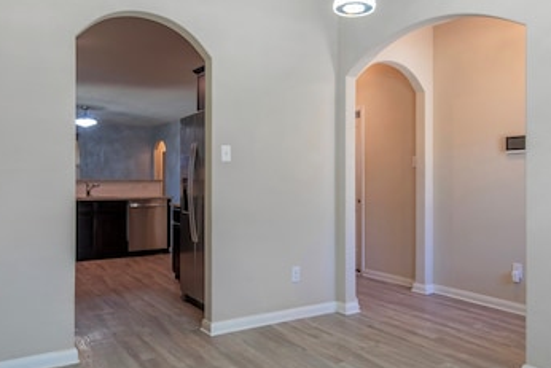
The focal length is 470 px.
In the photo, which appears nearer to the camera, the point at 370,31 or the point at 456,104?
the point at 370,31

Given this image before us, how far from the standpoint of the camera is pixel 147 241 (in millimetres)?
7626

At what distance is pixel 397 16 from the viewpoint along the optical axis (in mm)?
3731

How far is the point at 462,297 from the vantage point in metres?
4.76

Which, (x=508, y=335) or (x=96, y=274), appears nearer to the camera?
(x=508, y=335)

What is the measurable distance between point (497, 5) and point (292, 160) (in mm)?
1870

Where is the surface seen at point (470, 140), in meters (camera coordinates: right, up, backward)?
(1.93, 0.43, -4.71)

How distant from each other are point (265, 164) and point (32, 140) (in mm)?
1755

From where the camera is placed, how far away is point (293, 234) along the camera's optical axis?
405cm

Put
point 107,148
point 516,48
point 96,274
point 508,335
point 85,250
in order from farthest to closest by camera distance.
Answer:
point 107,148 > point 85,250 > point 96,274 > point 516,48 > point 508,335

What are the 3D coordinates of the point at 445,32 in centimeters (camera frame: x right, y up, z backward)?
(174, 157, -487)

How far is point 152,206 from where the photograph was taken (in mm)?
7668

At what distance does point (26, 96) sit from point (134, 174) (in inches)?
332

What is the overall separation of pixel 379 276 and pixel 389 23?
3087 millimetres

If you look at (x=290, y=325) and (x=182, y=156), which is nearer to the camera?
(x=290, y=325)

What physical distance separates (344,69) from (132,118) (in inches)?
282

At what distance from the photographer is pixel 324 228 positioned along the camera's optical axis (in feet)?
13.9

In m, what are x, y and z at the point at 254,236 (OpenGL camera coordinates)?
(-0.18, -0.43, -3.82)

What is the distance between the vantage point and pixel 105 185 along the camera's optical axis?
10.2 meters

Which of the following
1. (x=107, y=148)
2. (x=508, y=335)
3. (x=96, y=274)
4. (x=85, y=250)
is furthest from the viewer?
(x=107, y=148)

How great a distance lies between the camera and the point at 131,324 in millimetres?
3837

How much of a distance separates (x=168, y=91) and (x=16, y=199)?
488cm

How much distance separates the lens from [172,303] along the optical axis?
14.9ft
